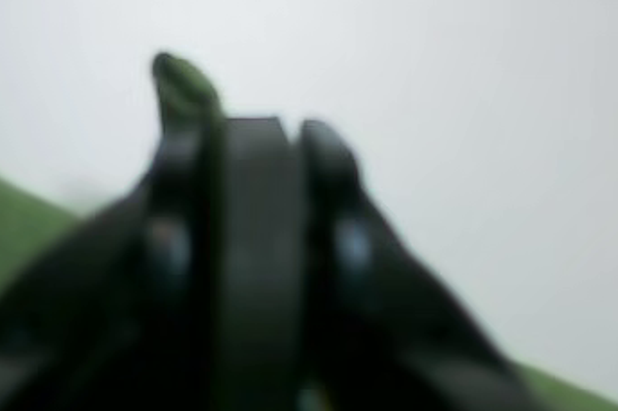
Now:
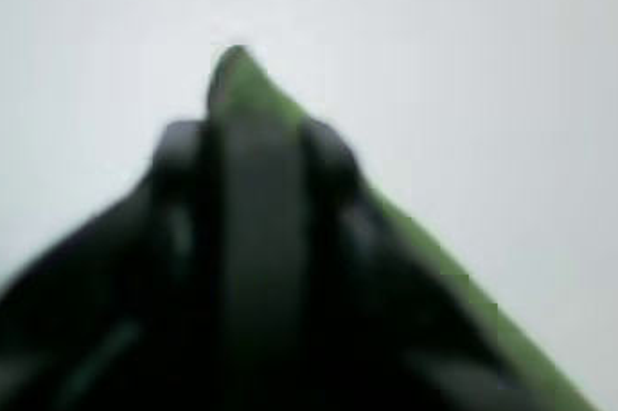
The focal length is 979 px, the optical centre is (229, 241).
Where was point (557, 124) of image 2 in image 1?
[419, 44]
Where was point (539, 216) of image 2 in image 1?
[403, 172]
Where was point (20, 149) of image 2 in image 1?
out of view
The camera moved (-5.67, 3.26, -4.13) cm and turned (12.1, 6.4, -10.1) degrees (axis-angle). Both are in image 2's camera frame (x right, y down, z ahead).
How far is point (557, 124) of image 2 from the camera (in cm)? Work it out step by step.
Same point in image 1: (419, 44)
Lens distortion: small
Corrected for the turn = (419, 44) rotated by (-12.1, -6.4, 10.1) degrees = (318, 280)
Shift in x = 318 − 557 = -239 px
Pixels from centre = 318 − 229 = 89 px
Depth = (focal length × move right − pixels from centre × move ahead) / shift = (979 × (-5.67) − 89 × (-4.13)) / (-239) = (-5550.93 − (-367.57)) / (-239) = -5183.36 / (-239) = 21.7 cm
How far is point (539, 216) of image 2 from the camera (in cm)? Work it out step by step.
Same point in image 1: (403, 172)
Lens distortion: small
Corrected for the turn = (403, 172) rotated by (-12.1, -6.4, 10.1) degrees = (284, 400)
Shift in x = 284 − 539 = -255 px
Pixels from centre = 284 − 229 = 55 px
Depth = (focal length × move right − pixels from centre × move ahead) / shift = (979 × (-5.67) − 55 × (-4.13)) / (-255) = (-5550.93 − (-227.15)) / (-255) = -5323.78 / (-255) = 20.9 cm
